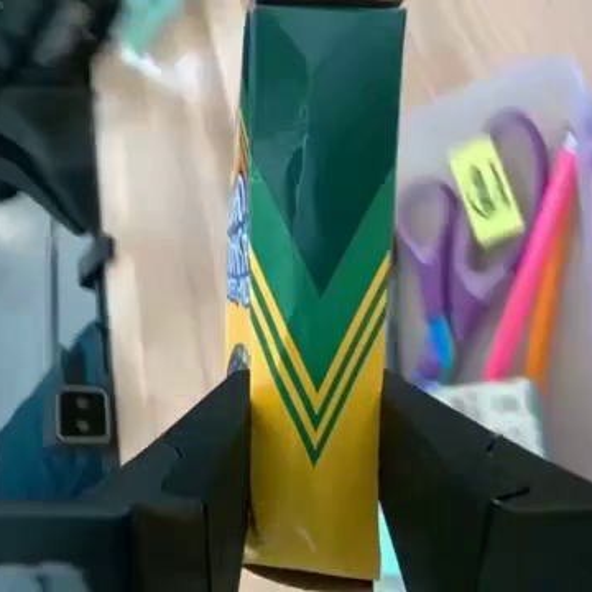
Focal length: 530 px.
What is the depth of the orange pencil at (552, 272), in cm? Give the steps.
Real size ≈ 7.3 cm
Edges: (534, 382), (562, 212)
Size in the image = √((562 − 534)² + (382 − 212)²) = 172 px
Depth = focal length × real size ÷ size in the image = 530 × 7.3 ÷ 172 = 22.5 cm
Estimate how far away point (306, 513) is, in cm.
8.9
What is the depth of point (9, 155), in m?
0.307
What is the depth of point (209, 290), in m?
0.393
